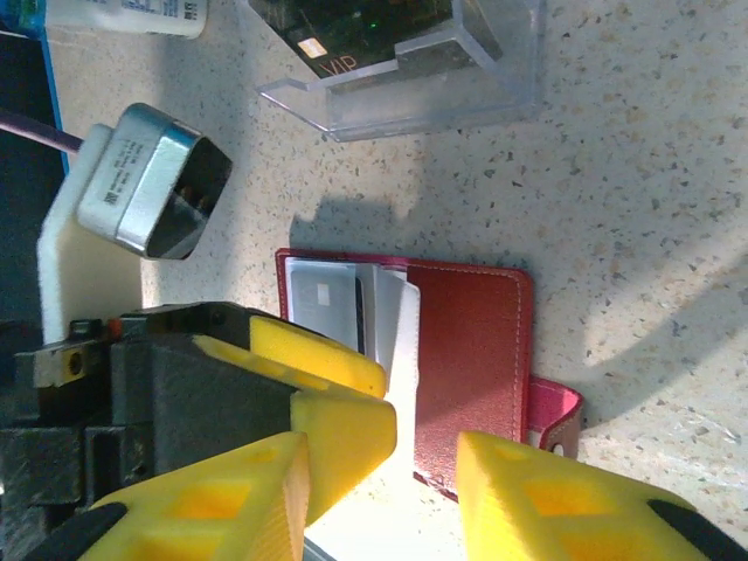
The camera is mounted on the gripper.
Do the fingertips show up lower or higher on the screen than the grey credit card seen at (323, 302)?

lower

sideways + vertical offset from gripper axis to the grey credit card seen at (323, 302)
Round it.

3 cm left, 4 cm down

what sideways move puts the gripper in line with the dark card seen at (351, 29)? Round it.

1 cm left

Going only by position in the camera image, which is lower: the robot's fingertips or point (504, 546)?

point (504, 546)

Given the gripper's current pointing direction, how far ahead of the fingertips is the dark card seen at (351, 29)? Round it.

12 cm

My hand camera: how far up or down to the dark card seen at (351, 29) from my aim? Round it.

8 cm up

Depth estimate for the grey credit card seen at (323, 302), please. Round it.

23 cm

